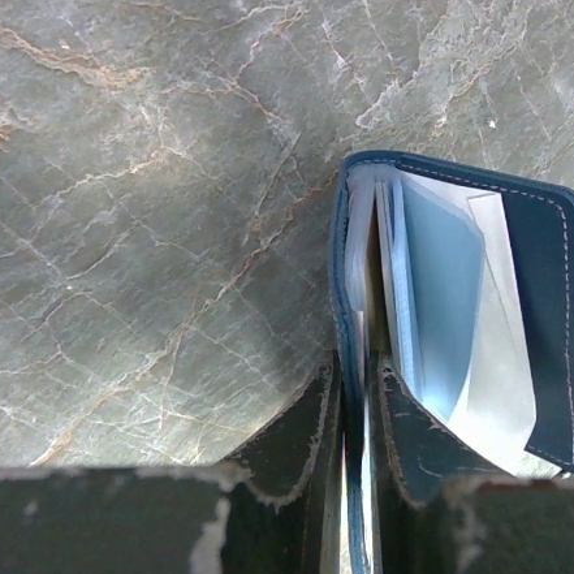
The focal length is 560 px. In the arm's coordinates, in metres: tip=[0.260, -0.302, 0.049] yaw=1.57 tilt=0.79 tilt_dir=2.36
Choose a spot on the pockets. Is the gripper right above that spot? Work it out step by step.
Pockets: at (447, 303)
Spot straight below the gripper: (282, 314)
Offset right in the picture: about 0.024 m
Offset up in the picture: about 0.014 m
Picture right, in the arm's axes = (cos(yaw), sin(yaw)) = (cos(1.57), sin(1.57)) = (0.001, 1.000)
Picture up, in the arm's axes = (-sin(yaw), cos(yaw)) = (-1.000, 0.001)
Move = offset right * picture right + offset up * picture up = 0.024 * (0.001, 1.000) + 0.014 * (-1.000, 0.001) = (-0.014, 0.024) m
New position = tip + move = (0.260, -0.302) + (-0.014, 0.024) = (0.246, -0.278) m
Distance to move = sqrt((-0.014)^2 + 0.024^2) = 0.028 m
Lined up (within 0.02 m)? 0.028 >= 0.02, so no
